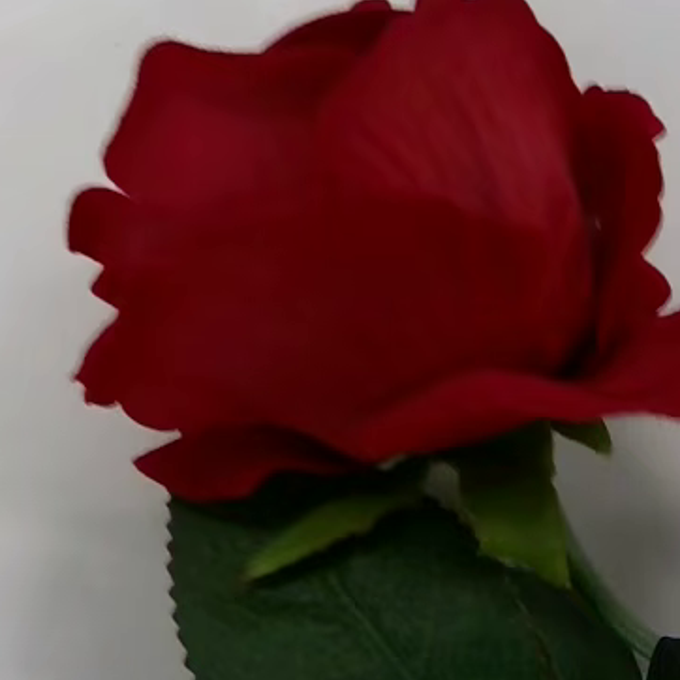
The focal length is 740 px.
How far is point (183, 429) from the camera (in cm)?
10.6
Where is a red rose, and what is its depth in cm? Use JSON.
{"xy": [370, 231], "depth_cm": 7.8}
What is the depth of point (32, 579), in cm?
12.4
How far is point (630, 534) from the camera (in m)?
0.130
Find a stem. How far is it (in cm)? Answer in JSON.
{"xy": [587, 579], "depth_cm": 11.7}
